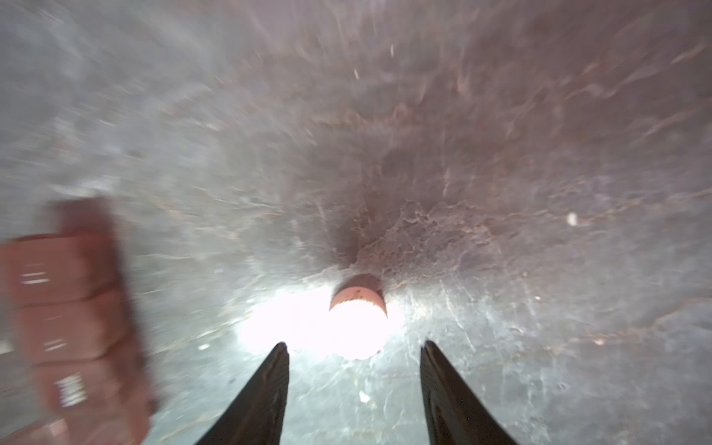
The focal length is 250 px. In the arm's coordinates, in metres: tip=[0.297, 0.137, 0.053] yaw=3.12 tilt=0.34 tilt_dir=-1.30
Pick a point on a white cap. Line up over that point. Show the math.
White cap: pixel (358, 323)
Where the gripper would land: (355, 317)
Offset right in the image: about 0.001 m
Offset up in the image: about -0.004 m
Image right, in the arm's axes = (cos(yaw), sin(yaw)) = (cos(3.12), sin(3.12)) = (-1.000, 0.022)
Image up, in the arm's axes = (-sin(yaw), cos(yaw)) = (-0.022, -1.000)
Move = offset right * image right + offset up * image up = 0.001 * (-1.000, 0.022) + (-0.004) * (-0.022, -1.000) = (-0.001, 0.004) m
Target = tip + move = (0.297, 0.137) + (-0.001, 0.004) = (0.296, 0.141) m
Distance to move = sqrt((-0.001)^2 + 0.004^2) = 0.004 m
Lined up to begin with (within 0.02 m)? 0.004 < 0.02, so yes
